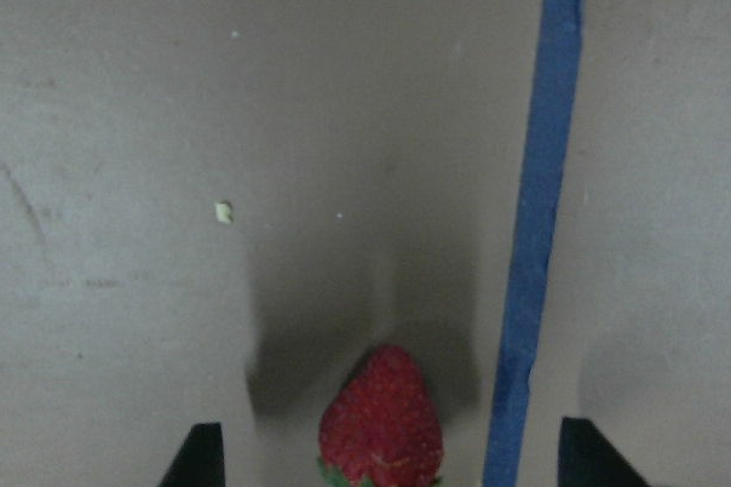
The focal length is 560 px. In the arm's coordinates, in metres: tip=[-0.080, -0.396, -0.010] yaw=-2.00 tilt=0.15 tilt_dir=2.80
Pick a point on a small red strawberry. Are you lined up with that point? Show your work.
Small red strawberry: pixel (380, 430)
Going straight down, the gripper lands at: (388, 435)
Gap right in the picture ≈ -0.004 m
Gap up in the picture ≈ 0.021 m
Picture right, in the arm's axes = (cos(yaw), sin(yaw)) = (cos(-2.00), sin(-2.00)) = (-0.416, -0.909)
Picture up, in the arm's axes = (-sin(yaw), cos(yaw)) = (0.909, -0.416)
Move = gap right × picture right + gap up × picture up = -0.004 × (-0.416, -0.909) + 0.021 × (0.909, -0.416) = (0.021, -0.005) m
Goal = tip + move = (-0.080, -0.396) + (0.021, -0.005) = (-0.059, -0.401) m
Length of the move = √(0.021² + (-0.005)²) = 0.022 m
Lined up (within 0.02 m)? 0.022 ≥ 0.02, so no
